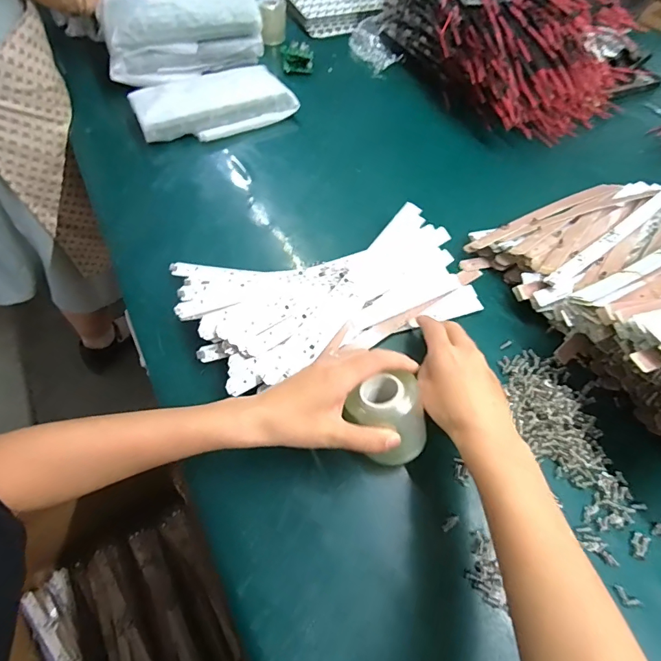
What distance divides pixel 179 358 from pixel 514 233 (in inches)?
16.94

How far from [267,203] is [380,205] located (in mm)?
153

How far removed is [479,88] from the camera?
2.123ft

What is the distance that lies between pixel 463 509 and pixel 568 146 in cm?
63.4

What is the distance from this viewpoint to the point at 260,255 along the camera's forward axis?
503 mm

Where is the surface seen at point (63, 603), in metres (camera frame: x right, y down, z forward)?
(-0.547, 0.553, 0.859)

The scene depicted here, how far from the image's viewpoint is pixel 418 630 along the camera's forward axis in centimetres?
33.6

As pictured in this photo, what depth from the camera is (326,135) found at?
2.153 feet

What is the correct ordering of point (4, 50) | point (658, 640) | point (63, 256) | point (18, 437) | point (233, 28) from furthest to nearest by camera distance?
point (63, 256) → point (233, 28) → point (4, 50) → point (658, 640) → point (18, 437)

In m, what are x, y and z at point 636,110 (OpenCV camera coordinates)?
(0.572, -0.417, 0.779)

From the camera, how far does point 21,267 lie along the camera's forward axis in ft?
2.740

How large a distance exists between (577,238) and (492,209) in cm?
11.7

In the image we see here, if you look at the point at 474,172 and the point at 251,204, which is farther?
the point at 474,172

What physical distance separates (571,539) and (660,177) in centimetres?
66.6

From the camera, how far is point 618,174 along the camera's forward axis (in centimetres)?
66.0

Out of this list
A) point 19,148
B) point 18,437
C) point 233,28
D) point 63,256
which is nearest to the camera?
point 18,437

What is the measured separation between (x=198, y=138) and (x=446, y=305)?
450mm

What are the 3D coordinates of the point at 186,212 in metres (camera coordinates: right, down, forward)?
(-0.195, -0.161, 0.541)

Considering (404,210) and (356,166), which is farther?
(356,166)

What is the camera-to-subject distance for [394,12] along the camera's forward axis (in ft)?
2.583

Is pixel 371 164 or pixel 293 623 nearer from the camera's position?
pixel 293 623

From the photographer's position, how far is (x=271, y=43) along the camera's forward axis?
817 mm

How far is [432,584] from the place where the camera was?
0.351m
